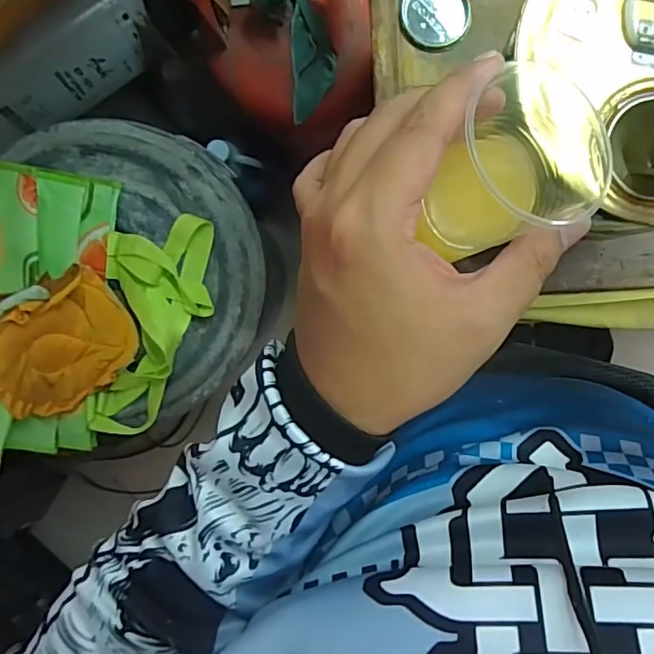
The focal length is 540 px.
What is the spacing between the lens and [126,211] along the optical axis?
790 mm

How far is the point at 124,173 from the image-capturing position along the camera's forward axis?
2.643 ft

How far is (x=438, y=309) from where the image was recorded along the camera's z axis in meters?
0.186

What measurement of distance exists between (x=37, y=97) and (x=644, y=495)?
1012 mm

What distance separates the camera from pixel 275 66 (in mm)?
840

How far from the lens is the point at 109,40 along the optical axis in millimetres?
922

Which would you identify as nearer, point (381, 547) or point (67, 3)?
point (381, 547)

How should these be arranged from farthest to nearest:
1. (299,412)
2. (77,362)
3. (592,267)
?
(77,362)
(592,267)
(299,412)

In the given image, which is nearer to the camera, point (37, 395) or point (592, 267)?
point (592, 267)

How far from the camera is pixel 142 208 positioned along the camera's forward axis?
0.795m

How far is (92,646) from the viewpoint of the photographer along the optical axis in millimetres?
254

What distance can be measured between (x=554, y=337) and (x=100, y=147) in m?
0.968

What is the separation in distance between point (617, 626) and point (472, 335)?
10.7 cm

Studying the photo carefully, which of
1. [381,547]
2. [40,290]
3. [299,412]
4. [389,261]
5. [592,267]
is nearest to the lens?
[389,261]

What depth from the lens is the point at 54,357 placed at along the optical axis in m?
0.763

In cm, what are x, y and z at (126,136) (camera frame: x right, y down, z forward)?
(-26.7, -26.9, 81.5)

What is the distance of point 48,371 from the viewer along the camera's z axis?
768 millimetres

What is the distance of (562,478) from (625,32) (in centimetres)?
22.1

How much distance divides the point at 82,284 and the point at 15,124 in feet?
1.184

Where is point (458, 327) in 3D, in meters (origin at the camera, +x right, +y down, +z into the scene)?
(0.049, 0.000, 0.187)

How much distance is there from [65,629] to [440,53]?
0.464 meters

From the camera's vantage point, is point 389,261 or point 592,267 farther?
point 592,267

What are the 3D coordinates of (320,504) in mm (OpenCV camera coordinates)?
(1, 69, 219)
